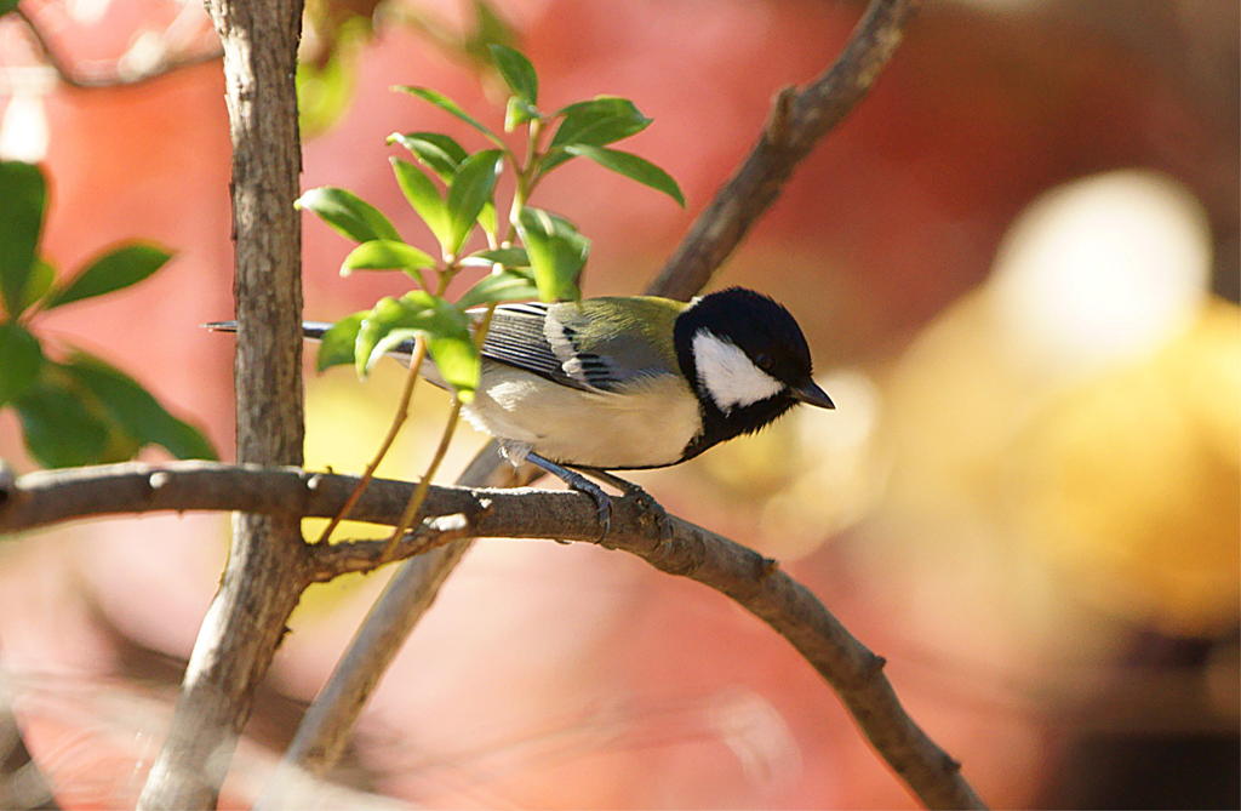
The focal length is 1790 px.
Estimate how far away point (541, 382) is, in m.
0.60
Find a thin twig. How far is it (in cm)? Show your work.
Pixel: (385, 440)
Edge pixels: (326, 542), (425, 341)
Apparent span = sqrt((425 - 326)**2 + (542 - 341)**2) = 224 px
True span ~ 5.1 cm
Depth = focal length * true span / apparent span = 1790 * 5.1 / 224 = 40.8 cm
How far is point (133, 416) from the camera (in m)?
0.49
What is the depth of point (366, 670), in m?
0.54
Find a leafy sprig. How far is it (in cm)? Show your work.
Pixel: (457, 223)
Edge pixels: (322, 537), (599, 97)
Apparent span = sqrt((599 - 322)**2 + (537 - 97)**2) = 520 px
True span ~ 12.0 cm
Depth = focal length * true span / apparent span = 1790 * 12.0 / 520 = 41.3 cm
